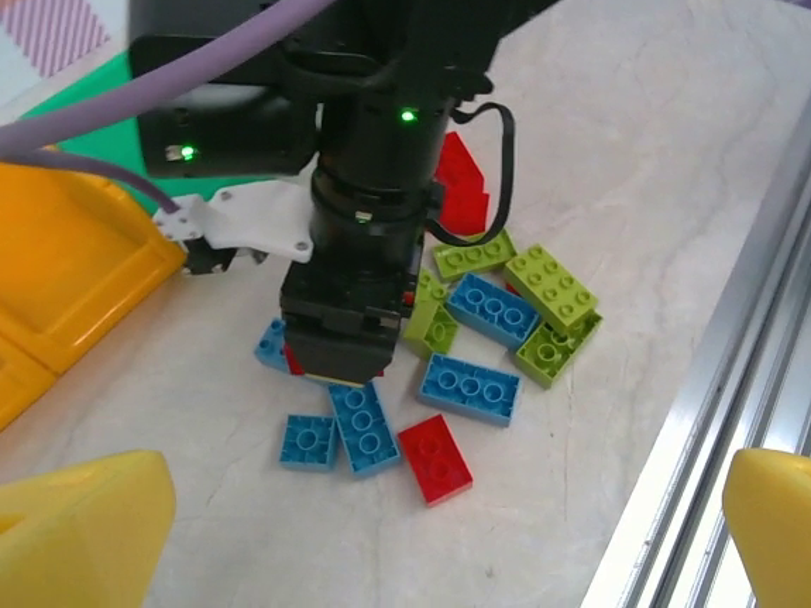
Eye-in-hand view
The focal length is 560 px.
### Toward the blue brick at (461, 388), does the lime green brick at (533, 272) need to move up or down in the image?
down

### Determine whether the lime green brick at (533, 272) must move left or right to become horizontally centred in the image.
left

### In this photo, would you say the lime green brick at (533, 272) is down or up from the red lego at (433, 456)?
up

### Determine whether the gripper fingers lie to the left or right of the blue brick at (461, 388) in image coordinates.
left

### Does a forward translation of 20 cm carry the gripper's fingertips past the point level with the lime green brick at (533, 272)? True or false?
false

